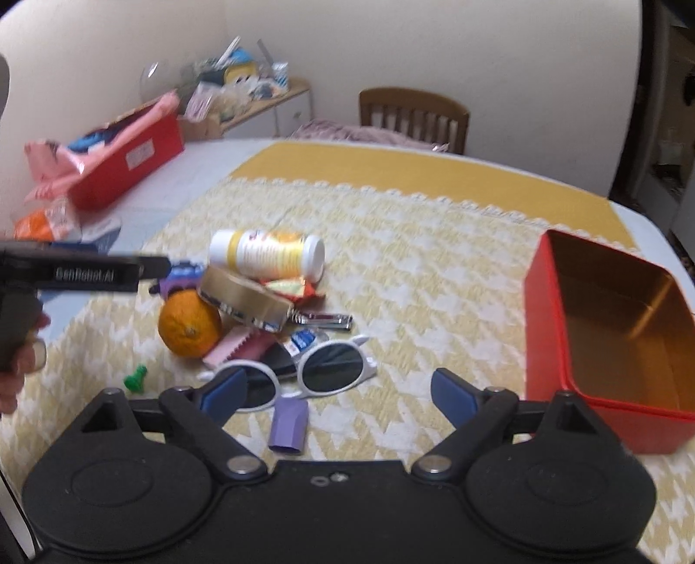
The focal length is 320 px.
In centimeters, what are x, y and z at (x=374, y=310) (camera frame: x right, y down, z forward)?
(2.9, 1.2, 27.9)

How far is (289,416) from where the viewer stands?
19.9 centimetres

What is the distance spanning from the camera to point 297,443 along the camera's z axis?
186mm

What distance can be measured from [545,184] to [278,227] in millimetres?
448

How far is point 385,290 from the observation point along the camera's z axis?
296mm

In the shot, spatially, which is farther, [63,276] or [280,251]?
[280,251]

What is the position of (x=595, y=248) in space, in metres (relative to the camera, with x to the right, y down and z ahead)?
(0.252, -0.048, 0.244)

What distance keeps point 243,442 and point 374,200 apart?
0.332 metres

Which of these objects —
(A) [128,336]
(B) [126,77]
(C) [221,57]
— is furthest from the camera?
(C) [221,57]

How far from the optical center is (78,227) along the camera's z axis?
42.5 centimetres

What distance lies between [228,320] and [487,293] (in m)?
0.238

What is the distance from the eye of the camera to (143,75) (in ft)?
2.046

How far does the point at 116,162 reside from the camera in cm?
48.8

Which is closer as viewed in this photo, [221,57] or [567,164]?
[221,57]

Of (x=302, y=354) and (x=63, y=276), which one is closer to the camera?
(x=63, y=276)

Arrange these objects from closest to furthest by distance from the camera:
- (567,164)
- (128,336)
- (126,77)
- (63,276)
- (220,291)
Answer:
(63,276)
(220,291)
(128,336)
(126,77)
(567,164)

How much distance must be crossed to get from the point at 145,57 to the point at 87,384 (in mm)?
939

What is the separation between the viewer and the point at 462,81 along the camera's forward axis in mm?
910

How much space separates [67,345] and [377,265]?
0.353 m

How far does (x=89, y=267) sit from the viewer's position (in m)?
0.133

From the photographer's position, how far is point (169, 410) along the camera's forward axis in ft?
0.239

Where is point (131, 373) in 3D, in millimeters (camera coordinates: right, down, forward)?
(-186, 68, 238)

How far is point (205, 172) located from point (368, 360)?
1.653 ft
